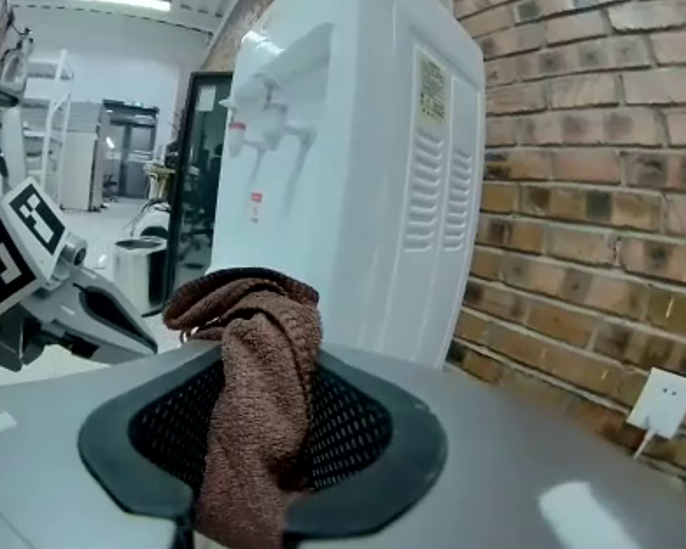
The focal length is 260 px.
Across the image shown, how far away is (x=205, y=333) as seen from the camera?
10.3 cm

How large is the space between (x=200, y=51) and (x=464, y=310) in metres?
4.29

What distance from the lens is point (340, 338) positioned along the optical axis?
23.0cm

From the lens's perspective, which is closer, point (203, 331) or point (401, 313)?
point (203, 331)

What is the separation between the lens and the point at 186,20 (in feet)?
6.31

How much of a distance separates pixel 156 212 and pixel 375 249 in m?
1.47

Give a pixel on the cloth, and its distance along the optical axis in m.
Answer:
(263, 366), 0.091 m

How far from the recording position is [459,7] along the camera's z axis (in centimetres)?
40.7

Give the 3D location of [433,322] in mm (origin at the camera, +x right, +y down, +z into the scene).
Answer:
(114, 62, 351)

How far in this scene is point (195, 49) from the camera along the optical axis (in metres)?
2.42

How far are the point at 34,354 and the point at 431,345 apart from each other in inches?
17.36

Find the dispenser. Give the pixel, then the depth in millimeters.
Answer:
(359, 123), 179 millimeters

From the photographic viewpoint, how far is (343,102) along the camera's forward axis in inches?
6.79

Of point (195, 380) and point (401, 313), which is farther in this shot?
point (401, 313)

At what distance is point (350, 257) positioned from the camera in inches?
8.24

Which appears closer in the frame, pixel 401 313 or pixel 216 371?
pixel 216 371

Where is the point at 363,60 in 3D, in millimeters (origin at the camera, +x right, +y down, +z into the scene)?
(26, -161, 166)

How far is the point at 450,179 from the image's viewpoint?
0.29 m

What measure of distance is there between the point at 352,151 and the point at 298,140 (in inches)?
4.60
